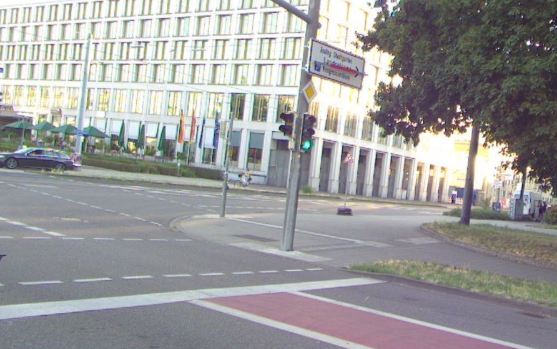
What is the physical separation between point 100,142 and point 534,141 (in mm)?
76806

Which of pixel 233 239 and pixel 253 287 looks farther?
pixel 233 239

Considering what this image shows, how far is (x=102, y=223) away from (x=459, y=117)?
10.5 m

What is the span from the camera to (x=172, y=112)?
84125mm

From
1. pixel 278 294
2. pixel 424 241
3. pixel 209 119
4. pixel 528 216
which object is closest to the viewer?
pixel 278 294

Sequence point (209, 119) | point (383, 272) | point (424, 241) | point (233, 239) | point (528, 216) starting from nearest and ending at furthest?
point (383, 272), point (233, 239), point (424, 241), point (528, 216), point (209, 119)

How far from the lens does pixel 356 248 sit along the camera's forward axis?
16.4m

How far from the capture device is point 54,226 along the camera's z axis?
14820 mm

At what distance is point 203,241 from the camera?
1570 cm

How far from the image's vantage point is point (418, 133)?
18214 mm

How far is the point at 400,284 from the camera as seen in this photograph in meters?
11.6

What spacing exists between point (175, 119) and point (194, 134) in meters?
11.9

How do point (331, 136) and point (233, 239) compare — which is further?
point (331, 136)

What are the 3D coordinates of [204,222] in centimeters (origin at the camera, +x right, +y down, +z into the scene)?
(-219, 144, 1970)

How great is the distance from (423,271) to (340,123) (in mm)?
63028

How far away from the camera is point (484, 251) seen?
57.4ft

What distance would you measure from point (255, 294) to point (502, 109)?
8.15m

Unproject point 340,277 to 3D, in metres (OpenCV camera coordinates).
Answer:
(1.18, 1.89, 11.70)

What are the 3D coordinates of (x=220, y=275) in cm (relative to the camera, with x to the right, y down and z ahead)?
(-91, 158, 1030)

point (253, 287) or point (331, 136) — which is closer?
point (253, 287)

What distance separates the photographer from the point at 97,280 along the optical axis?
8734 mm

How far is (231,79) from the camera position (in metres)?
77.3

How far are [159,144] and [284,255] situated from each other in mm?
67495
